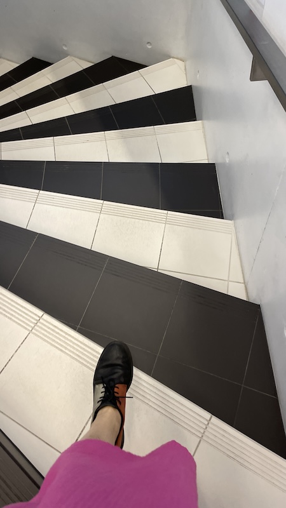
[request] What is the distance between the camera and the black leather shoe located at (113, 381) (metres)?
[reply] 0.771m
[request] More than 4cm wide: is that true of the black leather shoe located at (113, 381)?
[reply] Yes
